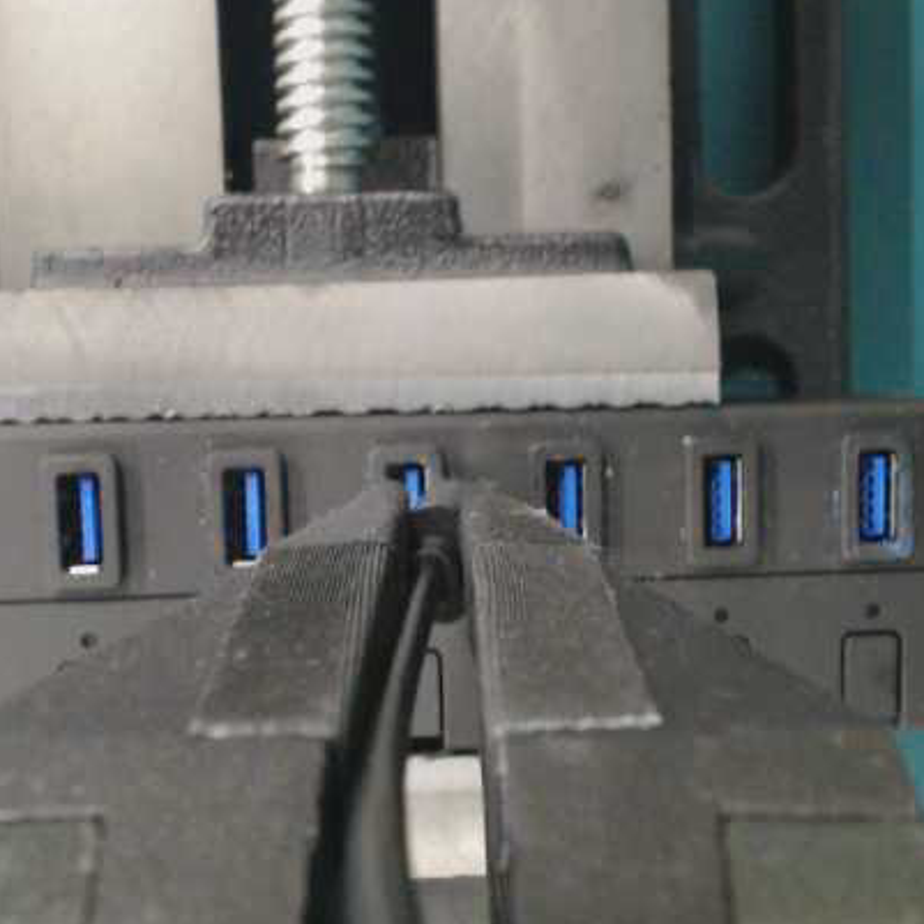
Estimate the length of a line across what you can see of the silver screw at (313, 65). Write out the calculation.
Physical span ≈ 1.3 cm
Endpoints: (278, 67), (372, 63)
Apparent span = √((372 − 278)² + (67 − 63)²) = 94 px
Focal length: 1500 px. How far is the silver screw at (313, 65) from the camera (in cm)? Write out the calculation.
Depth = focal length × physical span / apparent span = 1500 × 1.3 / 94 = 20.7 cm
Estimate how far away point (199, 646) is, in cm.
12.4
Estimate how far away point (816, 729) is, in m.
0.110
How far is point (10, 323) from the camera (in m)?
0.192
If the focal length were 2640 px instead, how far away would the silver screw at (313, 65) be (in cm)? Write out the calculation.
Depth = focal length × physical span / apparent span = 2640 × 1.3 / 94 = 36.5 cm
